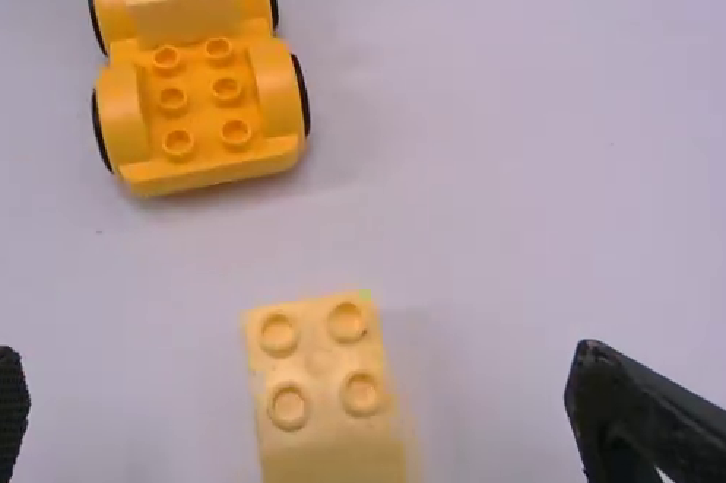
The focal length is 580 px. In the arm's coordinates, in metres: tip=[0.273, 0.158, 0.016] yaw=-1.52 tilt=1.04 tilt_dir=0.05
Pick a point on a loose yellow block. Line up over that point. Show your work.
Loose yellow block: pixel (333, 453)
Spot straight below the gripper: (294, 408)
Gap right in the picture ~ 0.008 m
Gap up in the picture ~ -0.008 m
Picture right, in the arm's axes = (cos(yaw), sin(yaw)) = (cos(-1.52), sin(-1.52)) = (0.051, -0.999)
Picture up, in the arm's axes = (-sin(yaw), cos(yaw)) = (0.999, 0.051)
Move = gap right * picture right + gap up * picture up = 0.008 * (0.051, -0.999) + (-0.008) * (0.999, 0.051) = (-0.008, -0.008) m
New position = tip + move = (0.273, 0.158) + (-0.008, -0.008) = (0.265, 0.150) m
Length of the move = sqrt((-0.008)**2 + (-0.008)**2) = 0.011 m
Lined up before the move (within 0.02 m)? 0.011 < 0.02, so yes
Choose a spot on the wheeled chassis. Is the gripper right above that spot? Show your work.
Wheeled chassis: pixel (205, 123)
Spot straight below the gripper: (294, 408)
Gap right in the picture ~ -0.025 m
Gap up in the picture ~ 0.077 m
Picture right, in the arm's axes = (cos(yaw), sin(yaw)) = (cos(-1.52), sin(-1.52)) = (0.051, -0.999)
Picture up, in the arm's axes = (-sin(yaw), cos(yaw)) = (0.999, 0.051)
Move = gap right * picture right + gap up * picture up = -0.025 * (0.051, -0.999) + 0.077 * (0.999, 0.051) = (0.076, 0.029) m
New position = tip + move = (0.273, 0.158) + (0.076, 0.029) = (0.349, 0.187) m
Length of the move = sqrt(0.076**2 + 0.029**2) = 0.081 m
Lined up (within 0.02 m)? 0.081 >= 0.02, so no
